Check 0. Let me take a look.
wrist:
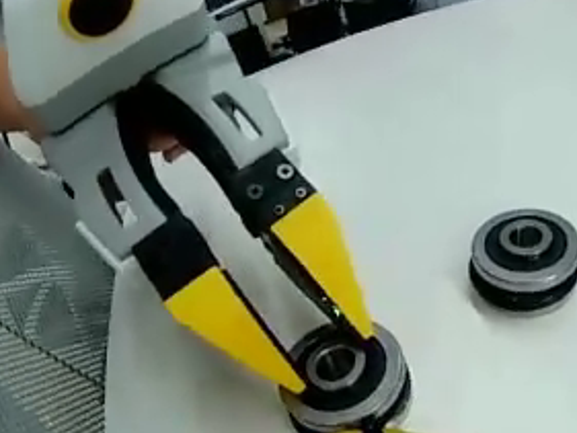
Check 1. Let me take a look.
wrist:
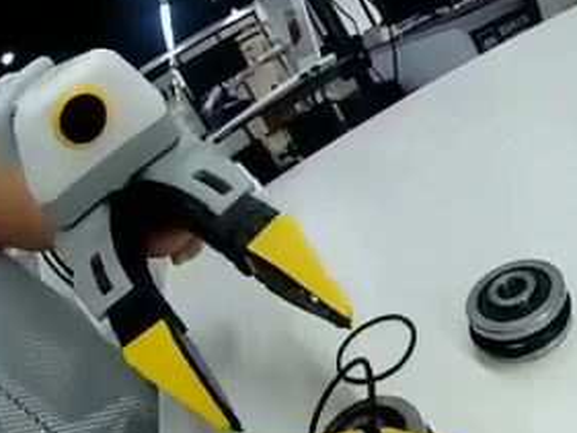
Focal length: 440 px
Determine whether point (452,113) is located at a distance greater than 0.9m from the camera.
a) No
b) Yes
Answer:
a
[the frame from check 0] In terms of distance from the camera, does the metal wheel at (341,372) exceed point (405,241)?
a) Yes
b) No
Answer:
b
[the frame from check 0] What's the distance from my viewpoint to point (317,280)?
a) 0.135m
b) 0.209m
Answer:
a
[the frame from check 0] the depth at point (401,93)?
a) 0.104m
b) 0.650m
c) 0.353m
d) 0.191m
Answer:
c
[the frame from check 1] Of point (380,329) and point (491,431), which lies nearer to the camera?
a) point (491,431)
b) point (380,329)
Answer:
a
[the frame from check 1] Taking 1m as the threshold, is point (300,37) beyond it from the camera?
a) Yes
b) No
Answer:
b
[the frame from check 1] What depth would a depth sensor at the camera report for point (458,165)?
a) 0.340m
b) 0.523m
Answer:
a
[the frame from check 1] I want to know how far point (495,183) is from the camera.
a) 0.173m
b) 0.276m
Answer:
b
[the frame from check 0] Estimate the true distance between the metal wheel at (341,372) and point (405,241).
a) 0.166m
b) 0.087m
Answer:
b
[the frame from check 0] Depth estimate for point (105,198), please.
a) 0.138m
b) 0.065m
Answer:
a
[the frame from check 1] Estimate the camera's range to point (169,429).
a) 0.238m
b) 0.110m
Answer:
a
